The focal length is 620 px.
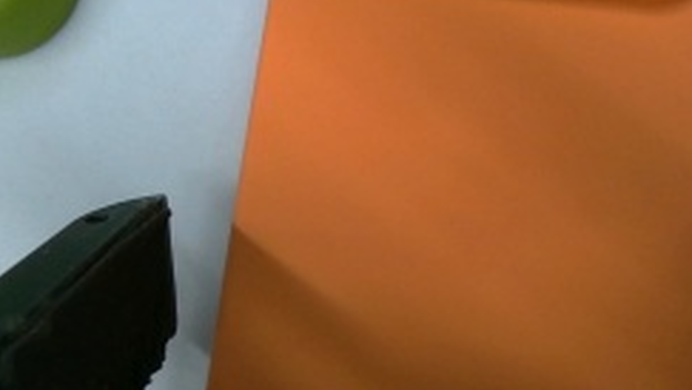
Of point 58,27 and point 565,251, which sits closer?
point 565,251

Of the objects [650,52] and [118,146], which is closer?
[650,52]

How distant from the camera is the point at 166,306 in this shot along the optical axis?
86 mm

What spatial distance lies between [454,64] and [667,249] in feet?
0.139

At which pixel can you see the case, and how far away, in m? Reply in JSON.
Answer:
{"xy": [485, 189], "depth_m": 0.092}

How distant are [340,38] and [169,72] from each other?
34 mm

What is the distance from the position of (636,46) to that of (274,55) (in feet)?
0.184

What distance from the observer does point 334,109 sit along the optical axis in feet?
0.316

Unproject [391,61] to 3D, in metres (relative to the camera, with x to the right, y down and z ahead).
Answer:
(0.007, -0.021, 0.096)

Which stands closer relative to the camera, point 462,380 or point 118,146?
point 462,380

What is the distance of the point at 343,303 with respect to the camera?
3.69 inches

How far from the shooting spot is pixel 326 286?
9.4 centimetres

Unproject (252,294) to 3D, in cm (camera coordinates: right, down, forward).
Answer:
(-1.4, 1.5, 9.5)

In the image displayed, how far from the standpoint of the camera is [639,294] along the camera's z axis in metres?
0.089

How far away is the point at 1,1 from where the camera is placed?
10.4 cm

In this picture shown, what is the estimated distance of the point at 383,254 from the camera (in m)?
0.094

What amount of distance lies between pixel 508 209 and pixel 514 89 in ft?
0.060

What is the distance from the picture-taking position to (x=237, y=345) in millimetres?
95
